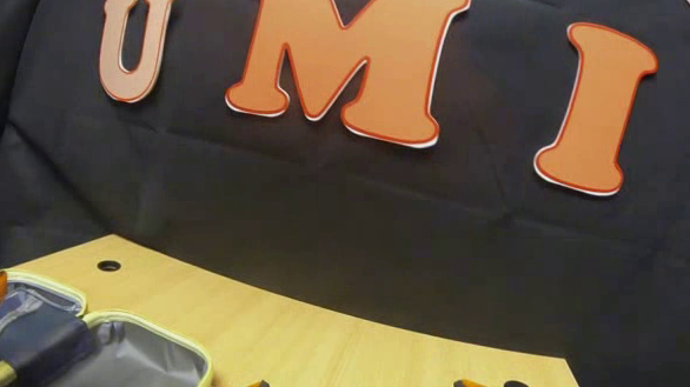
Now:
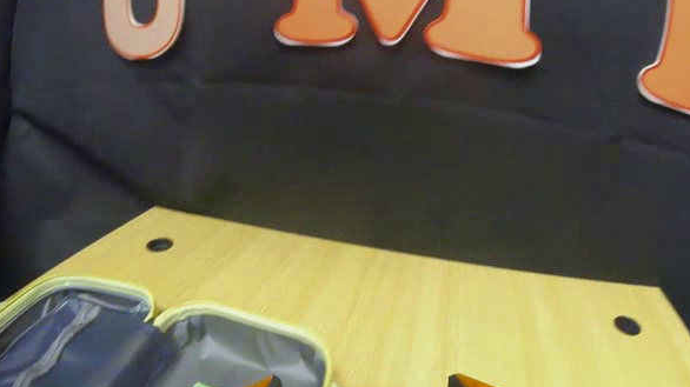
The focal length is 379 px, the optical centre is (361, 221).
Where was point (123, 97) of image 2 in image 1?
[102, 130]
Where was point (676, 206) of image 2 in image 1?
[577, 277]
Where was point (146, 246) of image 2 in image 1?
[97, 264]
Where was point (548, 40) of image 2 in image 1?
[447, 123]
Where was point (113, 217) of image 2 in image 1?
[76, 235]
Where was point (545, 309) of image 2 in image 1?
[435, 367]
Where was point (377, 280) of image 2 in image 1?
[283, 324]
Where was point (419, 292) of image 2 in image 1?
[317, 338]
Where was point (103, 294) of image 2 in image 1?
[47, 292]
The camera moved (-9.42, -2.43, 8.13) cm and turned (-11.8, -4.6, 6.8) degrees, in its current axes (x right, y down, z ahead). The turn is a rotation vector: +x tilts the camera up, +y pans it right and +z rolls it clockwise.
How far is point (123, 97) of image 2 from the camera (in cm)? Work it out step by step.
In image 1: (102, 130)
Lens distortion: too large to triangulate
Estimated depth ≈ 60.2 cm
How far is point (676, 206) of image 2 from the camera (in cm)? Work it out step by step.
In image 1: (577, 277)
Lens distortion: too large to triangulate
Estimated depth ≈ 45.2 cm
